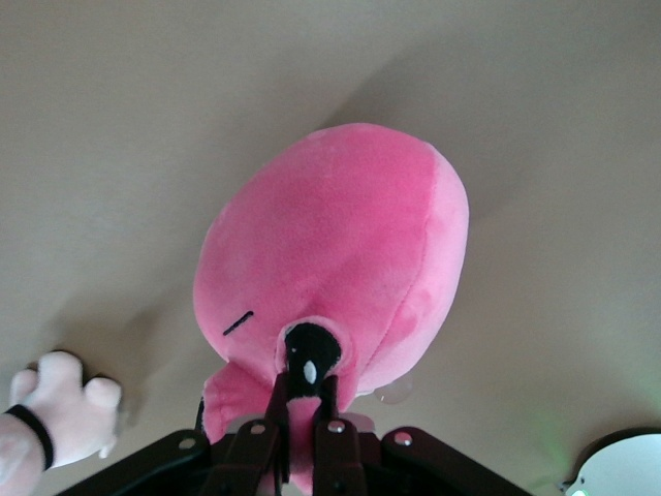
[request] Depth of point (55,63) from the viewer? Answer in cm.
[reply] approximately 30.7 cm
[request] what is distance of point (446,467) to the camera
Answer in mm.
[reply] approximately 97 mm
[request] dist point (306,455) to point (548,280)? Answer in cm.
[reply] approximately 34.5 cm
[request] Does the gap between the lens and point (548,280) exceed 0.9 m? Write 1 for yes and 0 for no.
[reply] 0
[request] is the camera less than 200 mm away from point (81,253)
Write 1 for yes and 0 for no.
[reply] 0
